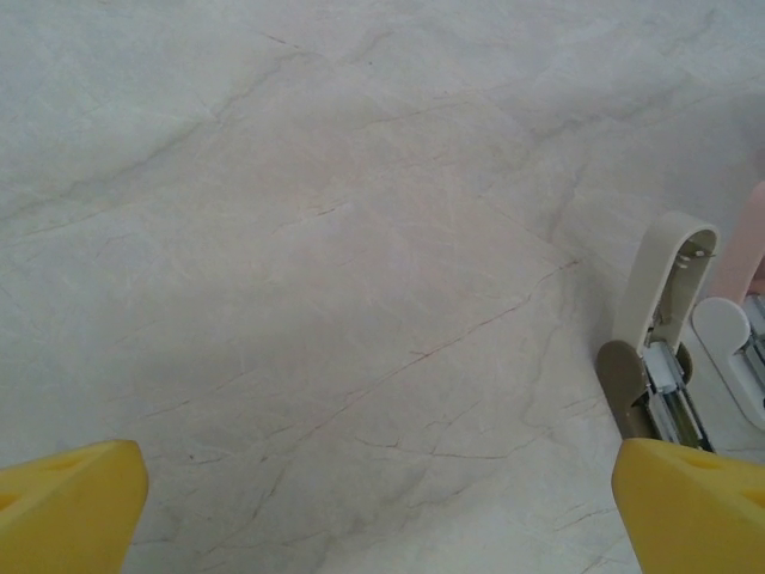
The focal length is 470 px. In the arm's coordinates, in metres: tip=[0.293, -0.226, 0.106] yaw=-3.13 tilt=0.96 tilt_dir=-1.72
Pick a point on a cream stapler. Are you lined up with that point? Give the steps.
Cream stapler: pixel (643, 367)
Going straight down, the gripper lands at: (325, 497)
Offset right in the picture ≈ 0.125 m
Offset up in the picture ≈ 0.048 m
Picture right, in the arm's axes = (cos(yaw), sin(yaw)) = (cos(-3.13), sin(-3.13)) = (-1.000, -0.012)
Picture up, in the arm's axes = (-sin(yaw), cos(yaw)) = (0.012, -1.000)
Move = offset right × picture right + offset up × picture up = 0.125 × (-1.000, -0.012) + 0.048 × (0.012, -1.000) = (-0.124, -0.050) m
New position = tip + move = (0.293, -0.226) + (-0.124, -0.050) = (0.169, -0.276) m
Distance to move = √((-0.124)² + (-0.050)²) = 0.134 m
Lined up (within 0.02 m)? 0.134 ≥ 0.02, so no
